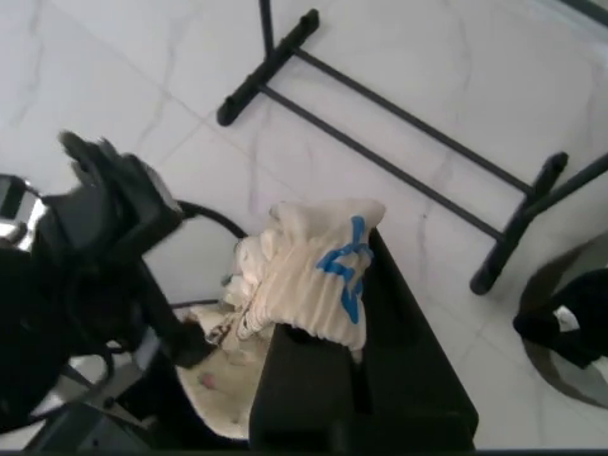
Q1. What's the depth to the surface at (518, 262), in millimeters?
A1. 910

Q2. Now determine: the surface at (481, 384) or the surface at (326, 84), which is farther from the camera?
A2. surface at (326, 84)

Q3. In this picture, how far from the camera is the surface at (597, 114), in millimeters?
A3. 1027

